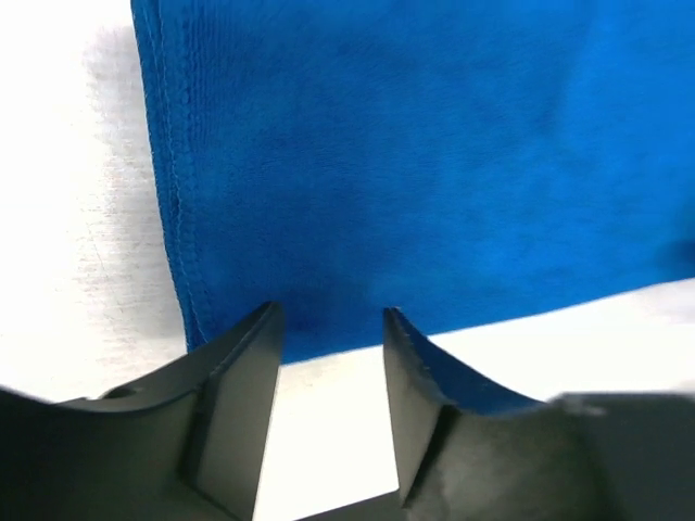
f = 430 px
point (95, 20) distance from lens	4.5 inches
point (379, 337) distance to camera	7.8 inches
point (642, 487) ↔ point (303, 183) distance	5.2 inches
